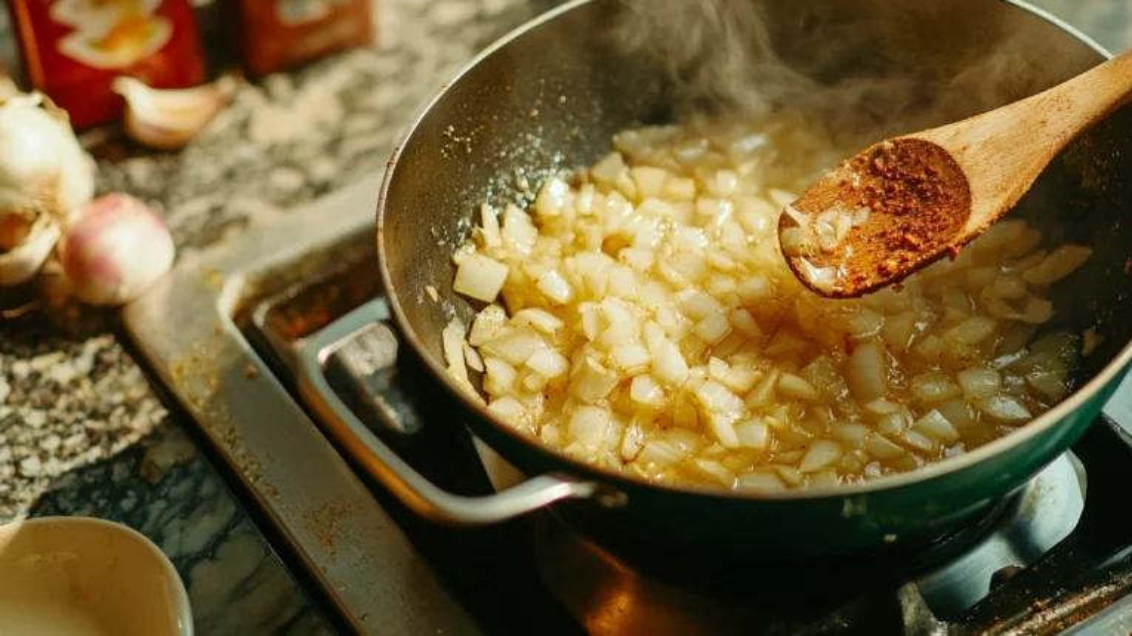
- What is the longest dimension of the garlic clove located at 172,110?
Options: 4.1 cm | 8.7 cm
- 4.1 cm
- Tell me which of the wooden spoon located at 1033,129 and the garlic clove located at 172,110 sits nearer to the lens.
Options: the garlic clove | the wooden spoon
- the wooden spoon
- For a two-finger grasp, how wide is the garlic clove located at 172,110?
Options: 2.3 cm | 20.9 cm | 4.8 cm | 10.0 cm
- 2.3 cm
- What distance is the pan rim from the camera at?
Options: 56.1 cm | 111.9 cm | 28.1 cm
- 56.1 cm
